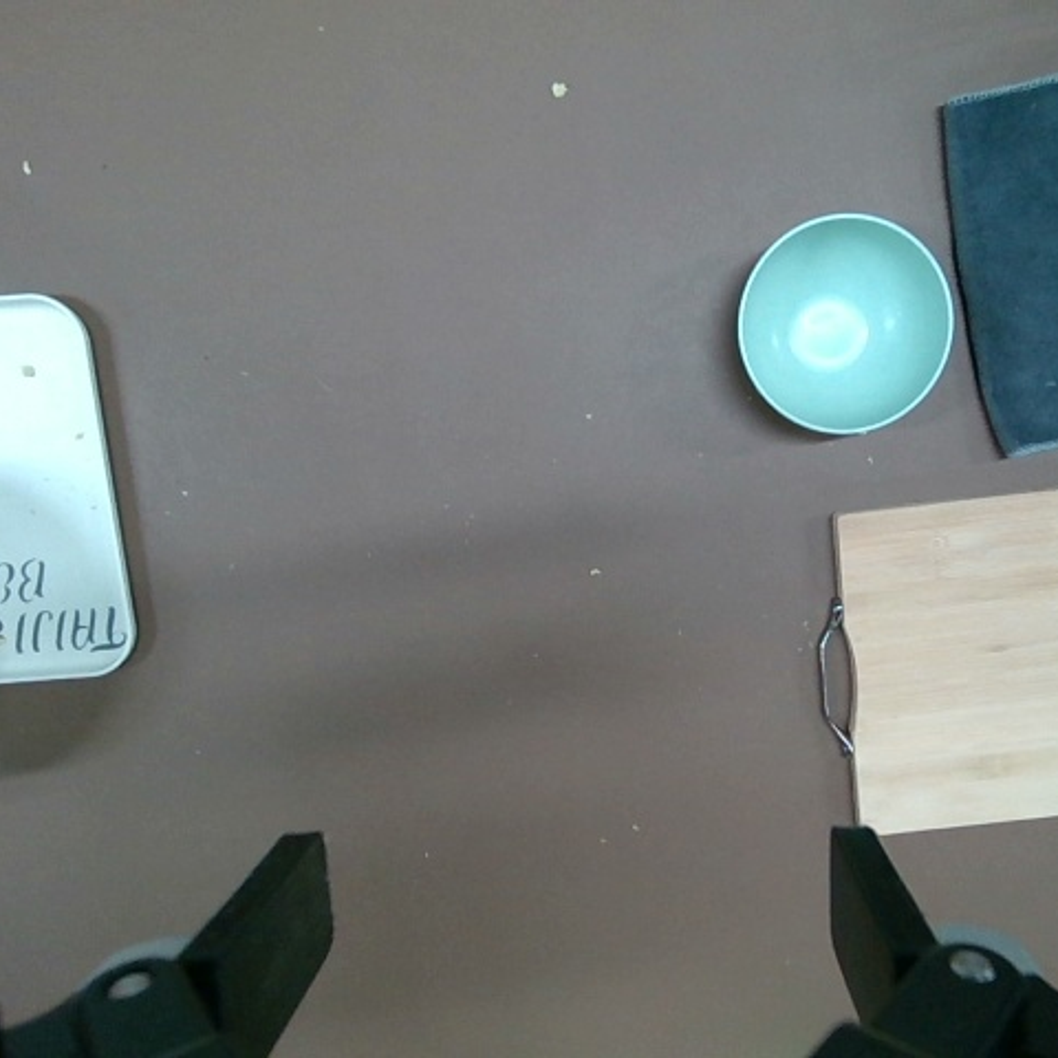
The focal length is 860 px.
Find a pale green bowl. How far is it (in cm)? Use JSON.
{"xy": [845, 303], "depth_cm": 56.3}
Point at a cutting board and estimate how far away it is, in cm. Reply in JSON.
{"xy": [1021, 662], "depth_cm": 59.9}
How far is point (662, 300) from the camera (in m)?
0.572
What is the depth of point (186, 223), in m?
0.565
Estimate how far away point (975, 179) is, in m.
0.558
